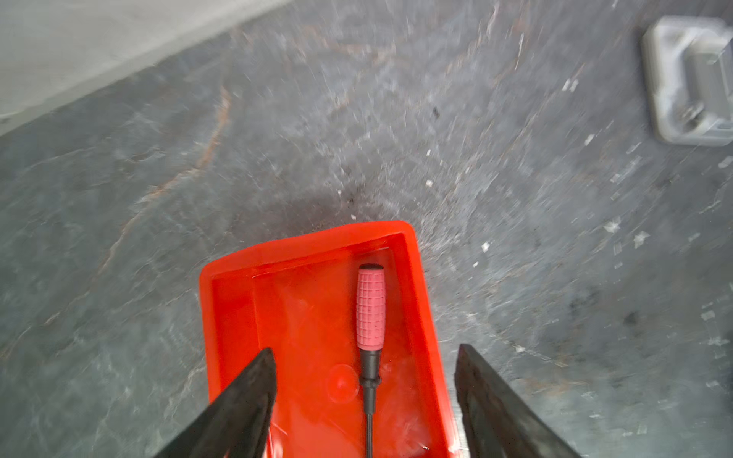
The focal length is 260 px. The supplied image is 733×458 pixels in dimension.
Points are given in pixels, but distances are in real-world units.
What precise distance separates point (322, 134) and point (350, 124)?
2.7cm

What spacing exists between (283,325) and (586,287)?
0.247 metres

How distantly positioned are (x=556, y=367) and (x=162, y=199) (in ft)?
1.153

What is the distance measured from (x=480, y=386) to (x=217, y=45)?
0.325 meters

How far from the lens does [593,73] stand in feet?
0.798

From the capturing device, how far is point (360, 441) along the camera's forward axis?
7.44 inches

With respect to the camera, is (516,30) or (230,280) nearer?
(230,280)

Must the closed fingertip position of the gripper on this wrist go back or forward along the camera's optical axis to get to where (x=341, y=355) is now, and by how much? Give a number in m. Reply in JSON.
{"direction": "forward", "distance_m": 0.104}

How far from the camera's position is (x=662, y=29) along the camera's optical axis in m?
0.229

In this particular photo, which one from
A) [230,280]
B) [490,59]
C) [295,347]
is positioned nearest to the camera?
[230,280]

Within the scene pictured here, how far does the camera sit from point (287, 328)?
201 mm

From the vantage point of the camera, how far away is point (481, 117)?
0.237 meters

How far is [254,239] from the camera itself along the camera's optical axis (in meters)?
0.218

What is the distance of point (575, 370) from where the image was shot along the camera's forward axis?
0.200 meters

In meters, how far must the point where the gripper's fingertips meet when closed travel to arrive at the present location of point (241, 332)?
0.119

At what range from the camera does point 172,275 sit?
0.701 feet

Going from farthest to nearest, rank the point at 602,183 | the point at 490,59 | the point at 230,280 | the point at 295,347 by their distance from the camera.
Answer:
1. the point at 490,59
2. the point at 602,183
3. the point at 295,347
4. the point at 230,280

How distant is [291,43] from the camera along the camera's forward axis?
251 mm

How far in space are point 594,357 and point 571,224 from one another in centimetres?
10.0

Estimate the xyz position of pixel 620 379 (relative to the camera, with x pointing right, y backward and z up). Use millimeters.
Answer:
(198, -199, -115)

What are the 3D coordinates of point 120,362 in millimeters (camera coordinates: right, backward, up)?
(-194, -203, -104)

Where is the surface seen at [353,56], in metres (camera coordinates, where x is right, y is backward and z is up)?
(-0.011, -0.248, 0.149)

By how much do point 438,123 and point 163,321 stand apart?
28.2cm

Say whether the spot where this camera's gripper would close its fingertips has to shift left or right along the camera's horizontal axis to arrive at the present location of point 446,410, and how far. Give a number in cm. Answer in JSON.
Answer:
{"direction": "right", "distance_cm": 4.5}

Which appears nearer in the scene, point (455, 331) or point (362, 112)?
point (455, 331)

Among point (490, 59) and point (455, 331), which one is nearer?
point (455, 331)

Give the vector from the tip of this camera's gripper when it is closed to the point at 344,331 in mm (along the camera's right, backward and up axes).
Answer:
(-16, -107, -29)
